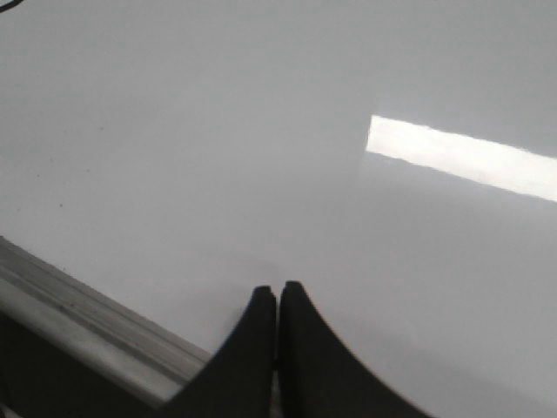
As far as I can tell, point (355, 237) is 14.1 cm from the camera.
From where the picture was taken, point (479, 103) is about 14.9 cm away.
From the viewpoint of this photo, point (223, 395) is 6.6 cm away.
Relative to the camera, point (306, 188) is deeper than point (504, 379) by 2.7 cm.
The distance from point (162, 246) to point (223, 395) is 9.1 cm.
